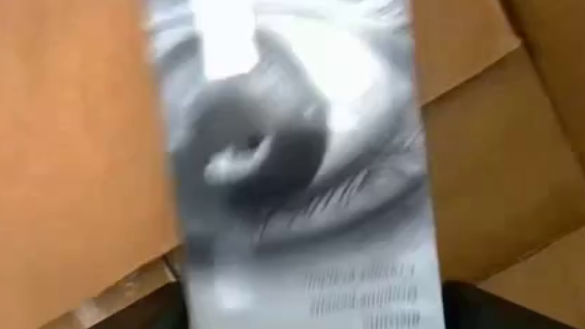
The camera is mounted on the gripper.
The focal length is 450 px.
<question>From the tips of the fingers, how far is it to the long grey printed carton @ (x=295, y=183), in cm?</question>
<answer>3.4</answer>
